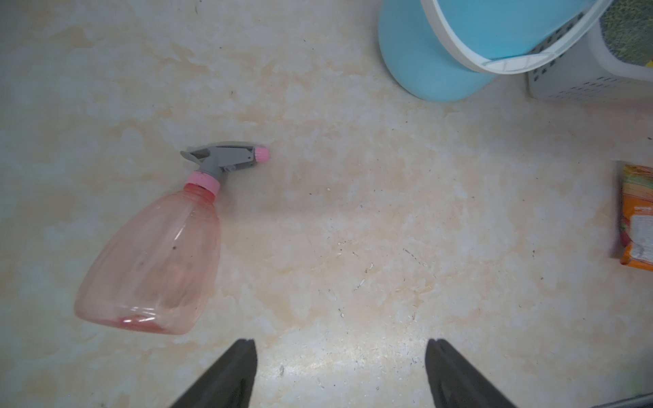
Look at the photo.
Viewed upside down, would the pink nozzle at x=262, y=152 look higher in the photo than the pink spray bottle at x=150, y=276? no
A helper must lay a rope straight from the camera to one object. Which requires the longest rope, the pink nozzle or the pink spray bottle at x=150, y=276? the pink nozzle
If the robot's leftward approach in the camera view was meant to end in line with the pink spray bottle at x=150, y=276, which error did it make, stopped short or overshot? stopped short
Which side of the pink nozzle, right or left from the camera's view, is nearer to the pink spray bottle at x=150, y=276 for a hand to reach in? left
Calling sorted(objects, key=lambda o: o.y) on pixel coordinates with y pointing down, which is first, the pink nozzle or the pink spray bottle at x=150, y=276? the pink nozzle
Suppose a lens blur is added that grows stronger with distance from the camera. Which of the pink spray bottle at x=150, y=276 or the pink nozzle would be less blurred? the pink spray bottle
